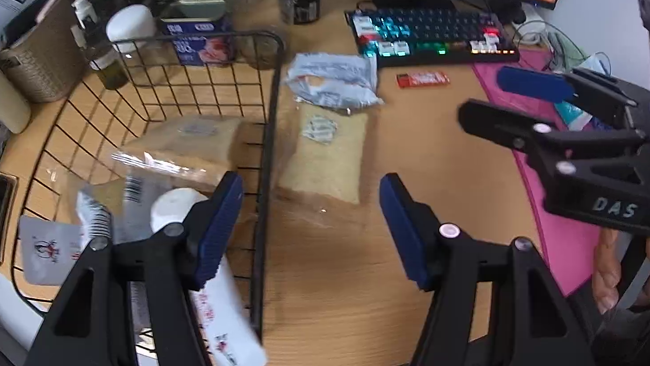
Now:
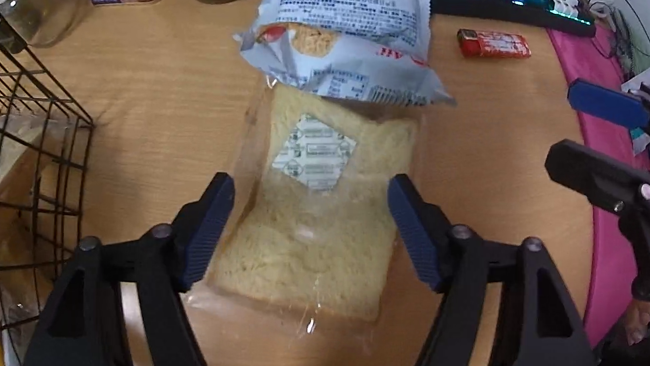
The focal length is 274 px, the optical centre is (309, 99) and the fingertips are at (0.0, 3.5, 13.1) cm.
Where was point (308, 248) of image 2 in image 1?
[320, 168]
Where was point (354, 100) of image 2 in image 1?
[335, 106]
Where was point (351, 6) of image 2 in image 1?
[334, 67]
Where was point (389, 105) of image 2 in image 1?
[351, 106]
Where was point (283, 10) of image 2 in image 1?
[301, 71]
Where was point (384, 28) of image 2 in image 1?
[349, 76]
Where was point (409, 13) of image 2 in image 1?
[363, 69]
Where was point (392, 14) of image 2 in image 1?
[354, 70]
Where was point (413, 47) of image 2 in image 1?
[364, 84]
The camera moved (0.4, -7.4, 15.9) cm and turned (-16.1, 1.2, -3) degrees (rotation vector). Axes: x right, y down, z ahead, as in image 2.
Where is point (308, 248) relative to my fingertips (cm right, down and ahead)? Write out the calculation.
Match in image 1: (320, 168)
Lens distortion: too large to triangulate
Estimated depth ≈ 10.7 cm
Right of the camera ≈ -0.1 cm
Down from the camera ≈ 6.5 cm
From the fingertips = (right, down, depth) − fingertips = (-0.1, 6.5, 10.7) − (0.0, 3.5, 13.1) = (-0.1, 3.0, -2.4) cm
If I closed now, would that point be between the fingertips? no
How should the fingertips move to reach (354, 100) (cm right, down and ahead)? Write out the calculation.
Match in image 1: (335, 106)
Lens distortion: small
With the camera's turn undone = (335, 106) rotated by (16.1, -1.2, 3) degrees = (332, 29)
Parallax in y = 29 − 100 = -71 px
Pixels from centre = 29 − 99 = -70 px
Depth = (focal length × move down − pixels from centre × move ahead) ÷ parallax = (274 × (-7.4) − (-70) × 15.9) ÷ (-71) = (-2027.6 − (-1113)) ÷ (-71) = -914.6 ÷ (-71) = 12.9 cm
Right of the camera = (x − centre x) × depth ÷ focal length = (354 − 309) × 12.9 ÷ 274 = 2.1 cm
Down from the camera = (y − centre y) × depth ÷ focal length = (100 − 99) × 12.9 ÷ 274 = 0.0 cm
From the fingertips = (right, down, depth) − fingertips = (2.1, 0.0, 12.9) − (0.0, 3.5, 13.1) = (2.1, -3.5, -0.2) cm
If I closed now, would that point be between the fingertips? no
